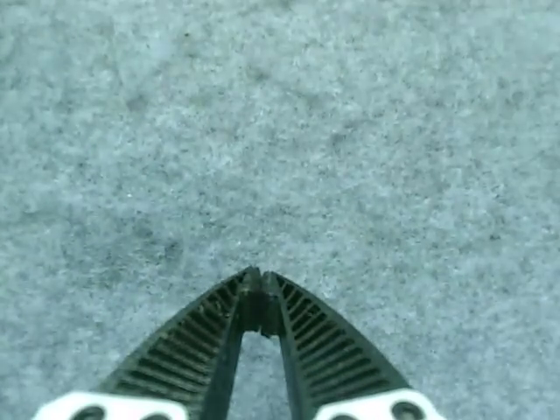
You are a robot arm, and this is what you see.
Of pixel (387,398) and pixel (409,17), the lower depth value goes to pixel (387,398).
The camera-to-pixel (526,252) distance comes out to 143 mm.
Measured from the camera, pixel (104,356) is 136 mm away.
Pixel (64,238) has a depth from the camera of 142 mm.
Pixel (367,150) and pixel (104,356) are 118 mm apart.
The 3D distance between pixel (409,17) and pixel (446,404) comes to 145 mm.
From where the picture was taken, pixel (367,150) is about 148 mm away.
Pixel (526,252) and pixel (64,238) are 166 mm apart.
